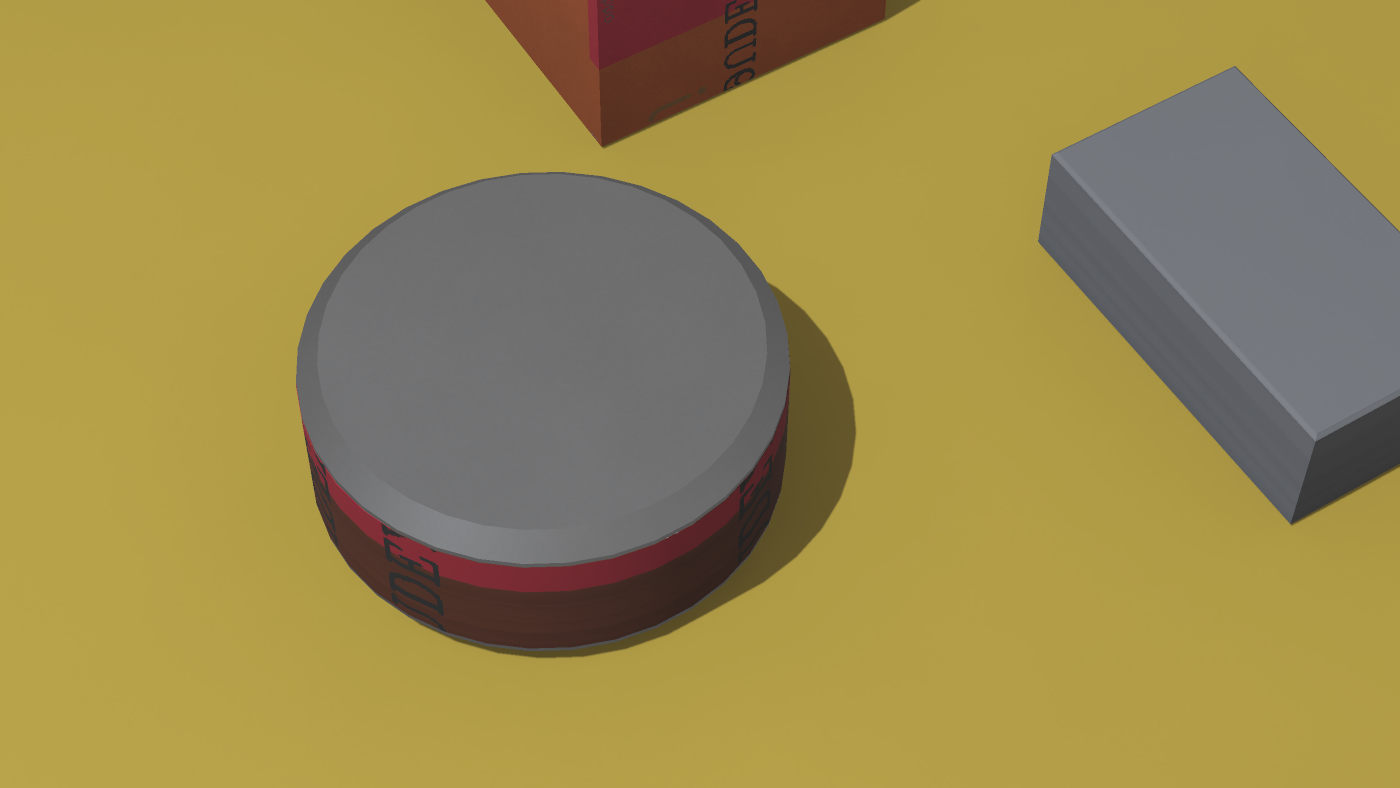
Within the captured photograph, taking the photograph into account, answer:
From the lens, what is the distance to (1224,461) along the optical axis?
523mm

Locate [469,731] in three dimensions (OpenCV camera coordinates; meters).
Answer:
(-0.039, 0.057, 0.488)

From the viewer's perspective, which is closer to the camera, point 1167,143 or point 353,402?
point 353,402

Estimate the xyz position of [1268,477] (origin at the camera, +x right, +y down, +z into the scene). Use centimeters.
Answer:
(10.1, 1.5, 51.3)

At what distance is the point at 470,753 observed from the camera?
0.485 meters

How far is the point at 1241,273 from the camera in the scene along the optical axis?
51.4 centimetres

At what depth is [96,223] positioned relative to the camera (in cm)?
55.4

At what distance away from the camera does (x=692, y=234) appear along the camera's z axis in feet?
1.667

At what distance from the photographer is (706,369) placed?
1.609 ft

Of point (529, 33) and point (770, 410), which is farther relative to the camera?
point (529, 33)

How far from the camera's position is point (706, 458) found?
47.9cm

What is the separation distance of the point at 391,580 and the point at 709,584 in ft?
0.179

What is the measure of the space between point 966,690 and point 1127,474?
55 millimetres

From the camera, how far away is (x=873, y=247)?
1.812 ft

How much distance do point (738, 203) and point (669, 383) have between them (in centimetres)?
7.9

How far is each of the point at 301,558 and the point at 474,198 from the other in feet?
0.232

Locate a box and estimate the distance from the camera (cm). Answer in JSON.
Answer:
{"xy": [1242, 283], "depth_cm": 51.3}

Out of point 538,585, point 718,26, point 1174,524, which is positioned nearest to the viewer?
point 538,585
